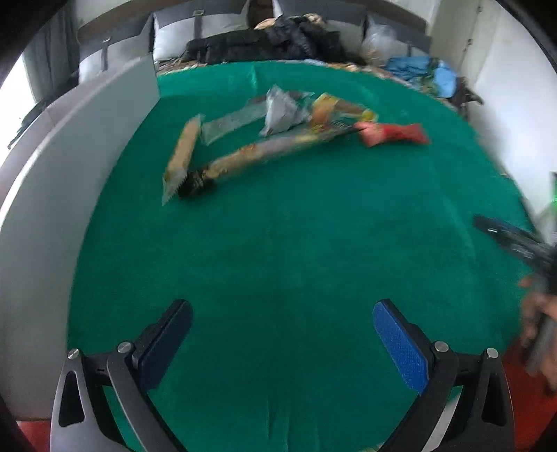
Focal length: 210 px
Which one is farther, camera-wise: the surface at (136, 83) or the surface at (382, 382)? Tell me briefly.
Farther: the surface at (136, 83)
Which one is farther, camera-wise: the surface at (142, 97) or the surface at (211, 71)? Tell me briefly.
Farther: the surface at (211, 71)
Which one is farther, camera-wise: the surface at (198, 191) or the surface at (230, 340)? Tell me briefly.
Farther: the surface at (198, 191)
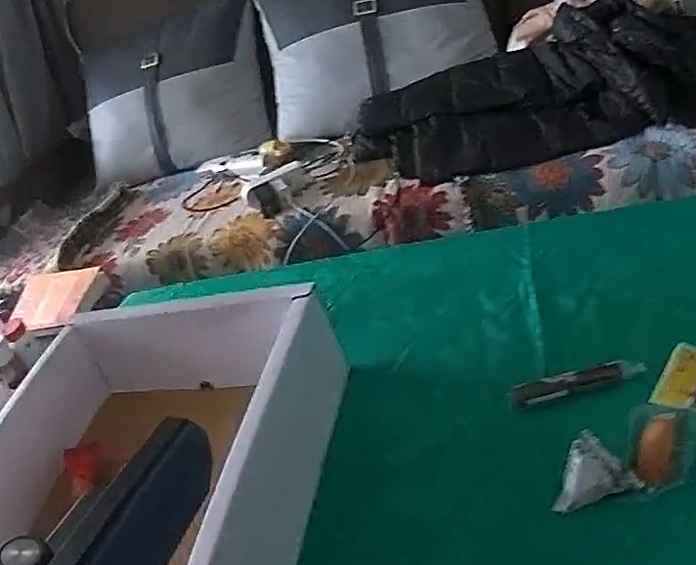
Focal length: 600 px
Which one is farther, camera-wise: the surface at (523, 533) or the surface at (236, 185)? Tell me briefly.
Farther: the surface at (236, 185)
Which one is farther, camera-wise: the surface at (510, 106) or the surface at (83, 30)? Tell me briefly.
Farther: the surface at (83, 30)
Which one is farther, camera-wise: the surface at (485, 479) or the surface at (342, 154)? Tell me briefly.
Farther: the surface at (342, 154)
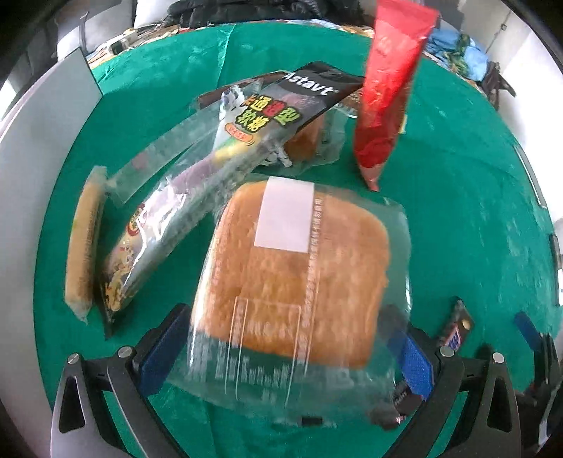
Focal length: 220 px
Which one is farther, camera-wise: the surface at (346, 326) or the surface at (144, 212)? Tell me briefly.
Farther: the surface at (144, 212)
Which one is farther, camera-wise: the surface at (418, 147) or the surface at (386, 302)? Tell me briefly.
Farther: the surface at (418, 147)
Which one is farther, camera-wise: the surface at (197, 203) or the surface at (428, 248)? Tell me briefly.
Farther: the surface at (428, 248)
